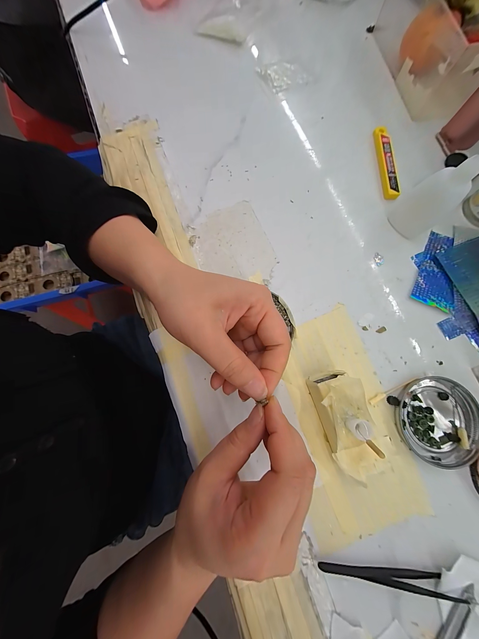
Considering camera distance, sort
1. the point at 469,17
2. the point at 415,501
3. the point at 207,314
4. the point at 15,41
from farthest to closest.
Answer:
the point at 15,41, the point at 469,17, the point at 415,501, the point at 207,314

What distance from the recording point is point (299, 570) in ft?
0.606

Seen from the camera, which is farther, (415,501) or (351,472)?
(415,501)

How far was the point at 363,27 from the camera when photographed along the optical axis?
1.066 feet

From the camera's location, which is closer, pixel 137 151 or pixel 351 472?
pixel 351 472

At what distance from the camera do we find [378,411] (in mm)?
213

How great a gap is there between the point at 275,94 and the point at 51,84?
660 mm

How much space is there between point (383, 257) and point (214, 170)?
0.231 meters

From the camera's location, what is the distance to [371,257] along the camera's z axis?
0.821ft

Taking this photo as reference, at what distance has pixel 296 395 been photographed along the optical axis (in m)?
0.216

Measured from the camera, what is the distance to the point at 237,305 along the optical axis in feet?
0.489

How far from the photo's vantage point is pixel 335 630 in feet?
0.576

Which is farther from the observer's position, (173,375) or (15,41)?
(15,41)

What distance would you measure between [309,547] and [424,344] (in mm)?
223

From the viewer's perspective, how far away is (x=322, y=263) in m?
0.247

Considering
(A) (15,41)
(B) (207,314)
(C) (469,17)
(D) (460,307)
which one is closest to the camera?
(B) (207,314)

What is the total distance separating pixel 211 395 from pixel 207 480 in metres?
0.082

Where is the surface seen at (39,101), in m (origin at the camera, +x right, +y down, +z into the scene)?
(-0.553, -0.602, 0.600)

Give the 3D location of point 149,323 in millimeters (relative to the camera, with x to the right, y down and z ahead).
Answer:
(-98, 4, 234)

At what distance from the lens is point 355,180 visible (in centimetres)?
27.2

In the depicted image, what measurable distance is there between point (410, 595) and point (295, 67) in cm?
59.1

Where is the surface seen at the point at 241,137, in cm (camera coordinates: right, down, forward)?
(0.2, -24.0, 28.7)

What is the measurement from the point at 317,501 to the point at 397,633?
10.8cm
